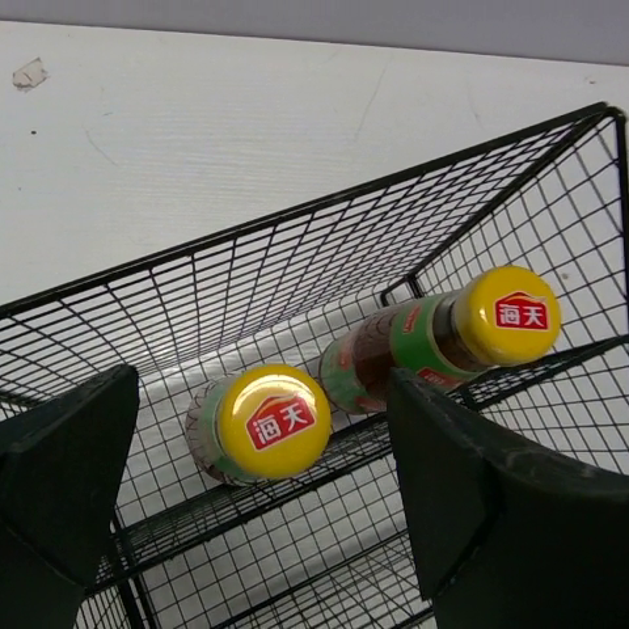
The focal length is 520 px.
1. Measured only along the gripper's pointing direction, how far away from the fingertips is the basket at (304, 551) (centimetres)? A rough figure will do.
~2 cm.
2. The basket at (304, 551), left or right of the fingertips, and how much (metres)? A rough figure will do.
0.02 m right.
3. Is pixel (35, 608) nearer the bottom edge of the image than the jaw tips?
Yes.
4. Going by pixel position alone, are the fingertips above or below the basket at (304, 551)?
Above.
